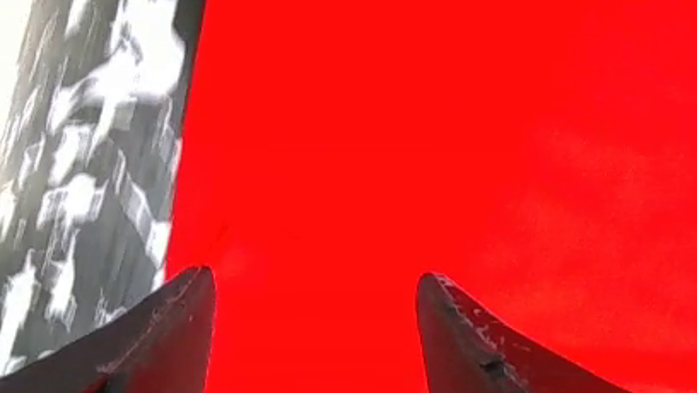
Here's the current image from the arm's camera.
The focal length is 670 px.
[request] How much left-right adjustment before the fingers are lined up with the red cloth at (532, 48)?
[reply] 3.2 inches right
[request] Along the approach axis only, how far from the fingertips to the red cloth at (532, 48)?
[reply] 5.2 inches
